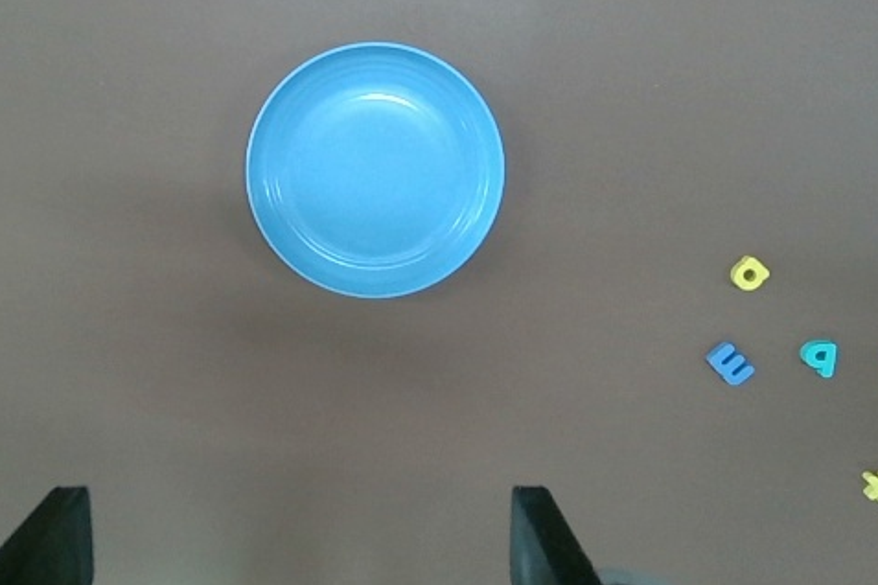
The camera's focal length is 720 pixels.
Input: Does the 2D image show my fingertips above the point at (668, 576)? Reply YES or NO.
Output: YES.
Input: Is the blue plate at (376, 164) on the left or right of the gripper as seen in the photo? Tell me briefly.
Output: Right for the blue plate at (376, 164).
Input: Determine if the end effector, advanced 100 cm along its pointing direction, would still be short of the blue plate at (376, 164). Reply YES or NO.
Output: NO.
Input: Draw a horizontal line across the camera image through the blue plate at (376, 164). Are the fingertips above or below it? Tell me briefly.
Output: The fingertips appear below the blue plate at (376, 164) in the camera image.
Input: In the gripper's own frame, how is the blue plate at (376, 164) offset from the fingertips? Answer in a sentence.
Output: Shift 3.2 cm right, 8.0 cm up and 40.5 cm forward.
